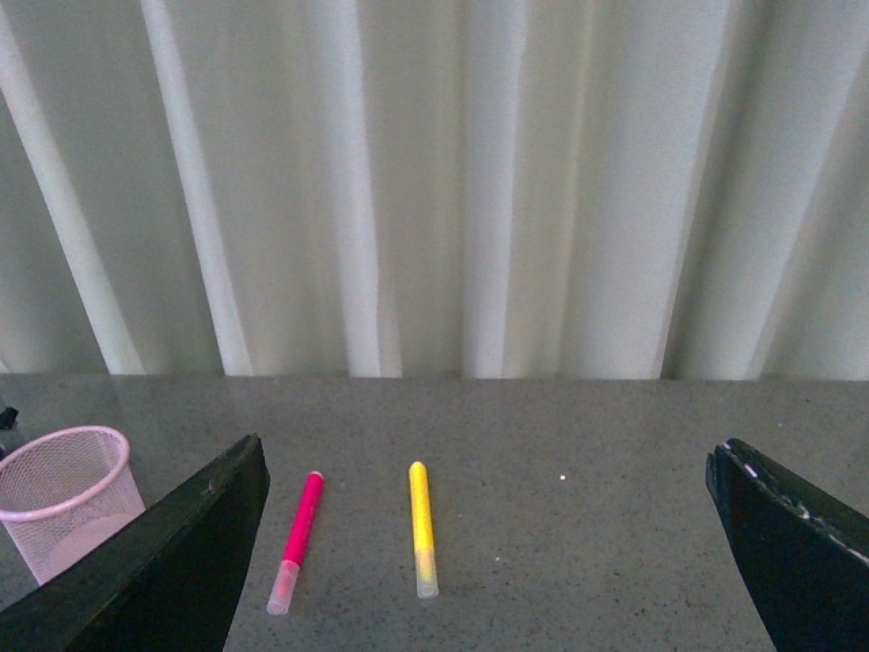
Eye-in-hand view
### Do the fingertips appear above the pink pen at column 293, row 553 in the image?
yes

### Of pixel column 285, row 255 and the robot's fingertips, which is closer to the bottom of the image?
the robot's fingertips

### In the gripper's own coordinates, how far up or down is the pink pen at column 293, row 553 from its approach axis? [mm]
down 288 mm

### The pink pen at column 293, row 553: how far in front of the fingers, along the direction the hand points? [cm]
approximately 20.0 cm

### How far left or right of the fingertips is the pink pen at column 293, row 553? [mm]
left 118 mm

